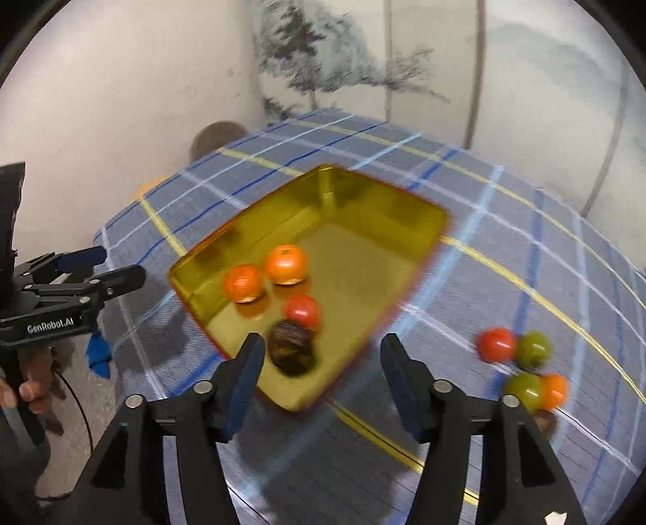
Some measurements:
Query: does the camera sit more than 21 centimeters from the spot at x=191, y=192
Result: Yes.
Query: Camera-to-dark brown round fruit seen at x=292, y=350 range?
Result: 16.7 centimeters.
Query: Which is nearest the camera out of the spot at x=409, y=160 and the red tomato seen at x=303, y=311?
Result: The red tomato seen at x=303, y=311.
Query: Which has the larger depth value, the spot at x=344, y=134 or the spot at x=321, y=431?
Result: The spot at x=344, y=134.
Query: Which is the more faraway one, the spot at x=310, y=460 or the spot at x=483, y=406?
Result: The spot at x=310, y=460.
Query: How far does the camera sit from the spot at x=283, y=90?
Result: 126.8 centimeters.
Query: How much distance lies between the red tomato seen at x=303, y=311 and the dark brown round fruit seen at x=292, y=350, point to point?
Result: 3.5 centimeters.
